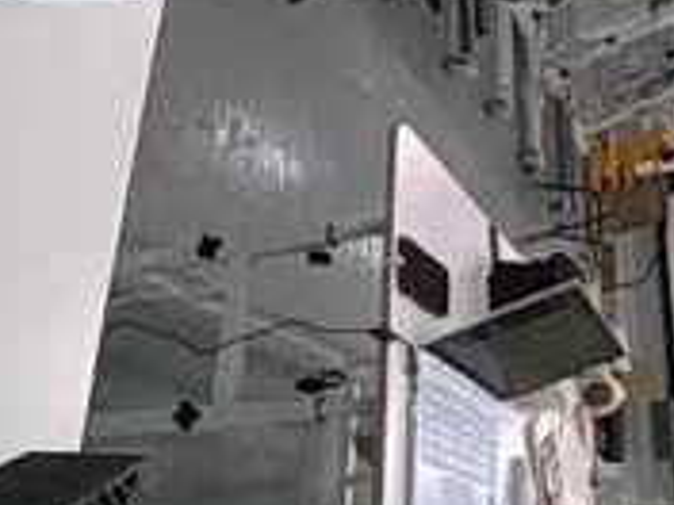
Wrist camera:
Question: Please tell me the depth of the open laptop near (534,342) as seen from the camera.
Answer: 1.18 meters.

Question: Would you say the spot at (300,109) lies more than 1 meter from where the camera is? True or false?
Answer: True.

Question: What is the Euclidean distance between the spot at (492,480) and the open laptop near (534,342)?
Answer: 0.27 meters.

Question: Need depth of the spot at (346,311) from the camera.
Answer: 2.53 meters.

Question: Depth estimate for the spot at (553,415), please.
Answer: 1.69 meters.

Question: The spot at (541,74) and the spot at (227,434): which is further from the camera?
Answer: The spot at (541,74).

Question: How far are the spot at (541,74) and the spot at (346,311) from each other?
Answer: 2.71 meters.

